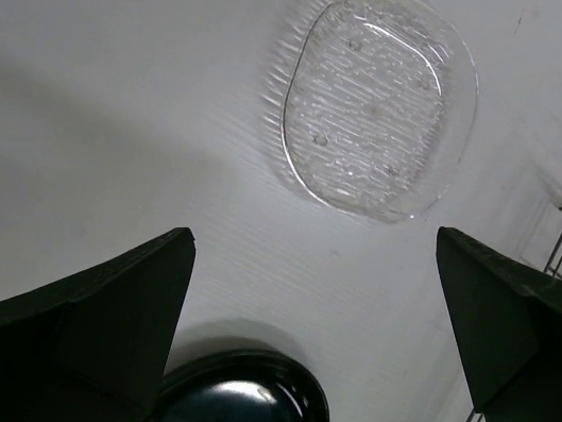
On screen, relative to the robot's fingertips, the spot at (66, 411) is lower.
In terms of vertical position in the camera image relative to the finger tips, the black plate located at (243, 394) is further down.
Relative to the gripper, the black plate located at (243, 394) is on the left.
